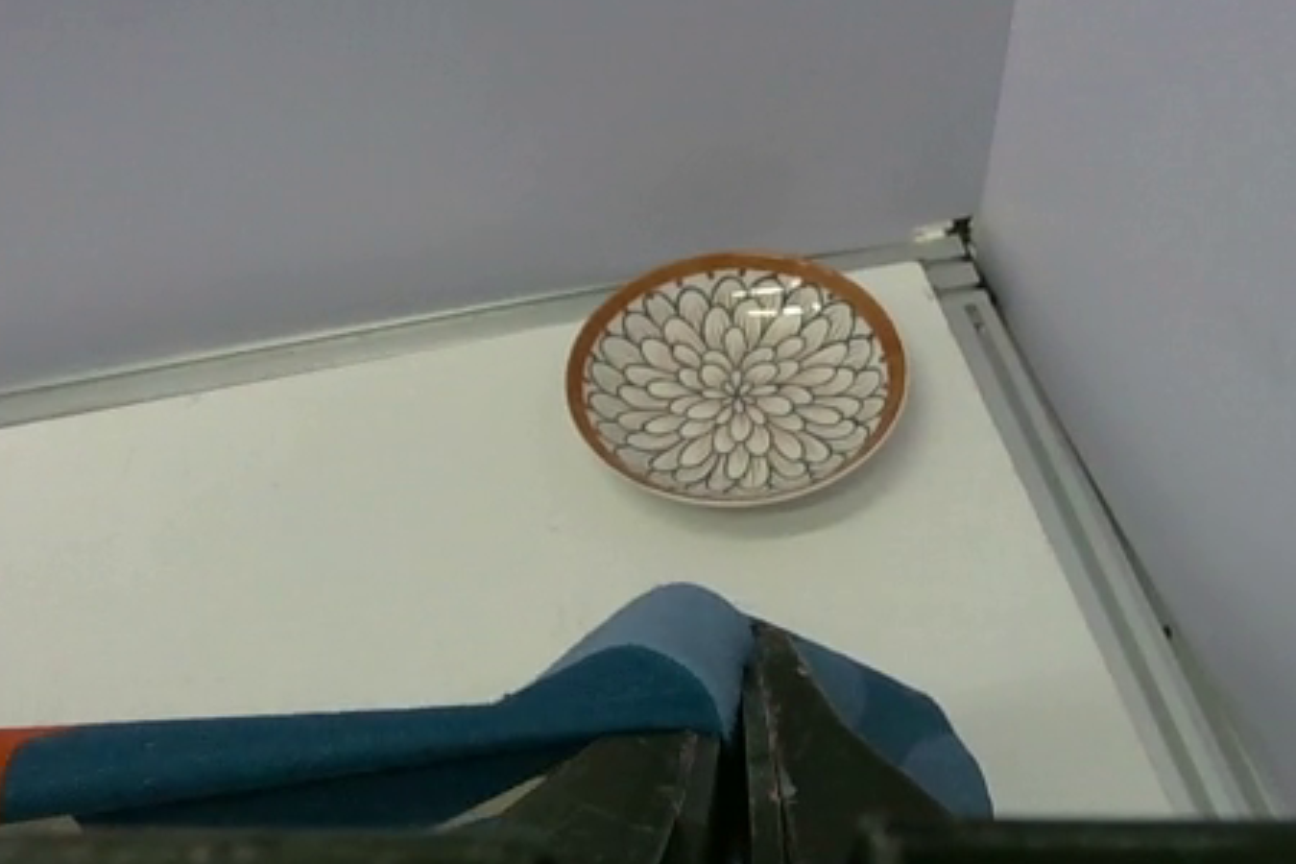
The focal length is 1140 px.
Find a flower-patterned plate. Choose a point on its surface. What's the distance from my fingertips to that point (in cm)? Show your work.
Where the fingertips would meet: pixel (733, 644), depth ≈ 14.9 cm
Flower-patterned plate: pixel (738, 381), depth ≈ 71.0 cm
Ahead = object depth - fingertip depth = 71.0 - 14.9 = 56.1 cm
Right of the fingertips ≈ 0.3 cm
Down from the fingertips ≈ -8.5 cm
Distance = √(ahead² + right² + down²) = √(56.1² + 0.3² + (-8.5)²) = 56.7 cm
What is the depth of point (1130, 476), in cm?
65.5
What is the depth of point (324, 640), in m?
0.618
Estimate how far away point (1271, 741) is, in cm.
56.1
